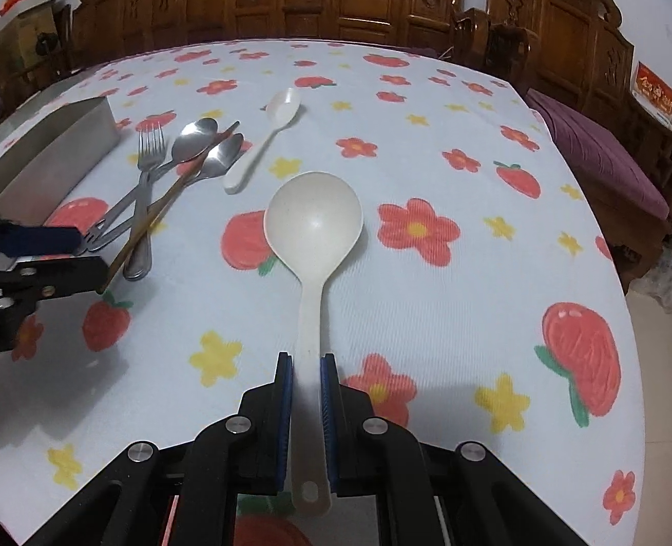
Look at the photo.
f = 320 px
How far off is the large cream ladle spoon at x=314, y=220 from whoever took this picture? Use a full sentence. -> Along the camera's viewing axis, the large cream ladle spoon at x=314, y=220 is 17.0 centimeters out.
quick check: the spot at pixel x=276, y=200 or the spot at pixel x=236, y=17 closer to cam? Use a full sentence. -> Of the spot at pixel x=276, y=200 and the spot at pixel x=236, y=17, the one in front from the camera's view is the spot at pixel x=276, y=200.
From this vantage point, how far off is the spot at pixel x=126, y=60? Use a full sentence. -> The spot at pixel x=126, y=60 has a depth from the camera of 56.5 centimeters.
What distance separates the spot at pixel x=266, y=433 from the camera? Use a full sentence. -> From where the picture was taken, the spot at pixel x=266, y=433 is about 7.3 centimeters away.
